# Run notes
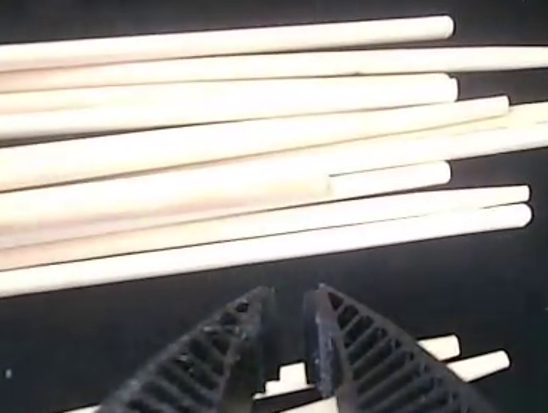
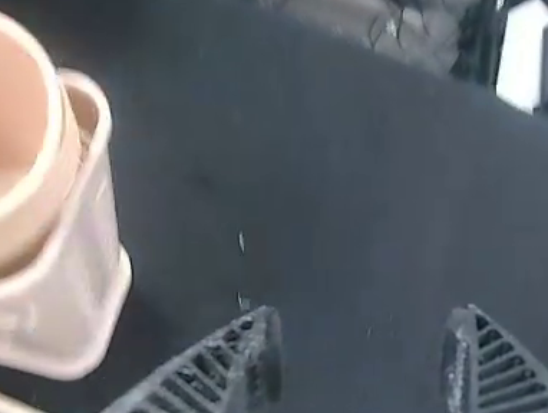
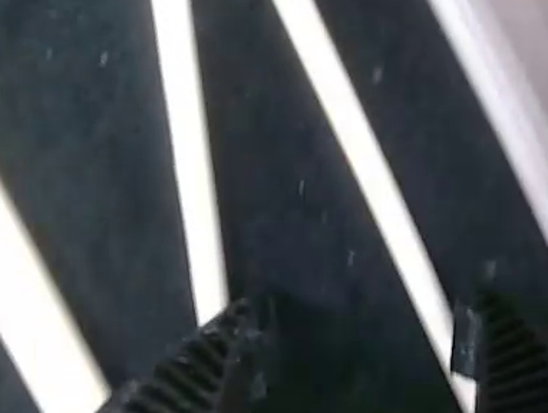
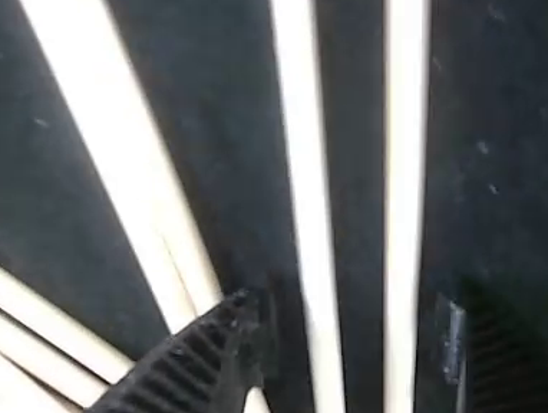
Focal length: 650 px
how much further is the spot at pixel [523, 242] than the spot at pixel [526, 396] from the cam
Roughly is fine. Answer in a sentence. My estimate is 2 centimetres.
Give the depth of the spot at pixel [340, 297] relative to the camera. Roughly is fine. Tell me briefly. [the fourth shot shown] 13 centimetres.
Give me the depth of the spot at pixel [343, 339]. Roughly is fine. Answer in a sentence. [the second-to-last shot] The camera is 12 centimetres from the spot at pixel [343, 339].
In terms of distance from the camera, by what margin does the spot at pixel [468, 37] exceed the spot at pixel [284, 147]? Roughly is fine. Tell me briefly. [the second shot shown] Around 83 centimetres, I think.
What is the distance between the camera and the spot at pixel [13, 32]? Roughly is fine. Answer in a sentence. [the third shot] It's 11 centimetres away.
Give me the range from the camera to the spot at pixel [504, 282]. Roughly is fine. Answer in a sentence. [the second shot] I'd say 37 centimetres.
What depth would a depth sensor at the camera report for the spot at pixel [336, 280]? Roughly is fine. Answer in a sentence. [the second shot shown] It's roughly 36 centimetres from the lens.
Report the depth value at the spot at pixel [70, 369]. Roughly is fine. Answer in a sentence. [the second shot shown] The depth is 32 centimetres.
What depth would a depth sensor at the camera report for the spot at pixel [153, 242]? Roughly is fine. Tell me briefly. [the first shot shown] About 16 centimetres.
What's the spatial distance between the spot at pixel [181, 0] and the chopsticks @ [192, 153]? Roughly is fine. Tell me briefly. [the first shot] Roughly 4 centimetres in a straight line.
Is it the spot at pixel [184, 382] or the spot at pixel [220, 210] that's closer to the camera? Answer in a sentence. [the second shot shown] The spot at pixel [184, 382] is closest.
